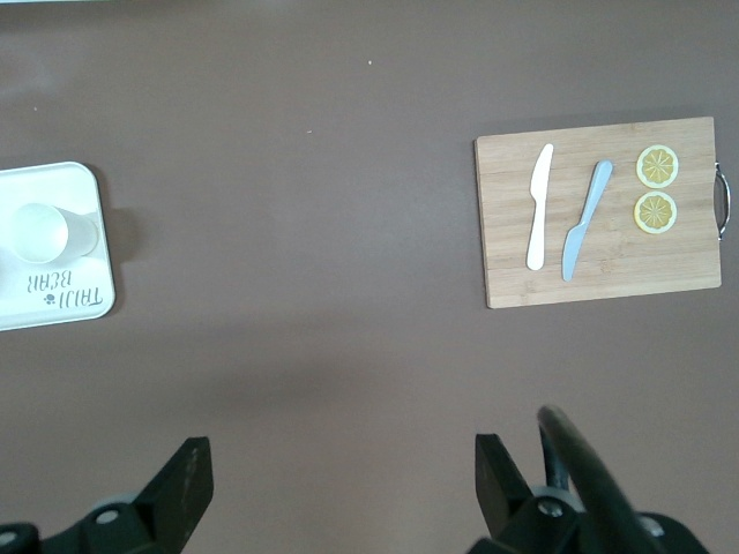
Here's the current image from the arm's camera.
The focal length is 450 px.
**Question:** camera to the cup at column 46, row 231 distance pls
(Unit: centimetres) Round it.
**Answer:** around 60 centimetres

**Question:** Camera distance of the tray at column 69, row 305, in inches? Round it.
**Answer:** around 25 inches

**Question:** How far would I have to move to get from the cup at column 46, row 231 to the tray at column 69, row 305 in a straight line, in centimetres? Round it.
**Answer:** around 11 centimetres

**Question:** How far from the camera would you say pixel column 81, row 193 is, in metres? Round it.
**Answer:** around 0.62 metres

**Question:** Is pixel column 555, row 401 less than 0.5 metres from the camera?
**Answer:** no

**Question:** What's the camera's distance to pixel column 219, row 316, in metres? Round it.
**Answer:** around 0.63 metres

